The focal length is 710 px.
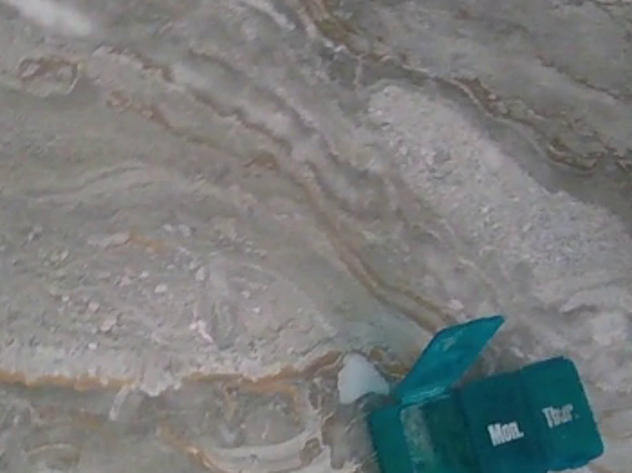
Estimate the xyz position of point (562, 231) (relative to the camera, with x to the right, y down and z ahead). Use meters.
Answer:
(0.112, -0.002, 0.340)

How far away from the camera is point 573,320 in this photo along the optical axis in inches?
12.87

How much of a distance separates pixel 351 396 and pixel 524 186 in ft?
0.45

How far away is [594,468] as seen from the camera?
1.008ft

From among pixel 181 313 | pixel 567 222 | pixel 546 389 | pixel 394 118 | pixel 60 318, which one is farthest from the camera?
pixel 567 222

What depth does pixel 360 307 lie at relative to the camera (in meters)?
0.28

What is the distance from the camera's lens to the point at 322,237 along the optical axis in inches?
11.03

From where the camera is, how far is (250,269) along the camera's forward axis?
0.858 feet

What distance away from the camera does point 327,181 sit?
11.41 inches

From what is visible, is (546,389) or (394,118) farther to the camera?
(394,118)

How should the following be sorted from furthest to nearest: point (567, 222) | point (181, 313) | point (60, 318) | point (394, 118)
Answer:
1. point (567, 222)
2. point (394, 118)
3. point (181, 313)
4. point (60, 318)

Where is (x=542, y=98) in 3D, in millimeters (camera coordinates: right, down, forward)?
(109, -67, 362)

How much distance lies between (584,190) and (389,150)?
108 mm

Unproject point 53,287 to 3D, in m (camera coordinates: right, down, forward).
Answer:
(-0.087, 0.017, 0.226)

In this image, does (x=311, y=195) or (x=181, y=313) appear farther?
(x=311, y=195)

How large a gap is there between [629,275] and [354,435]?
0.17 metres

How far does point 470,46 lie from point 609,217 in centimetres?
10.6

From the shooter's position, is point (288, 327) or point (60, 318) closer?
point (60, 318)

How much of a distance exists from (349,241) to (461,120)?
8.9 cm

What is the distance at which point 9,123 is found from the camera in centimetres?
23.6

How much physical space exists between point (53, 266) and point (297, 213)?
0.10m

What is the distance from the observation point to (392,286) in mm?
288

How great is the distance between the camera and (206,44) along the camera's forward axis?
11.16 inches
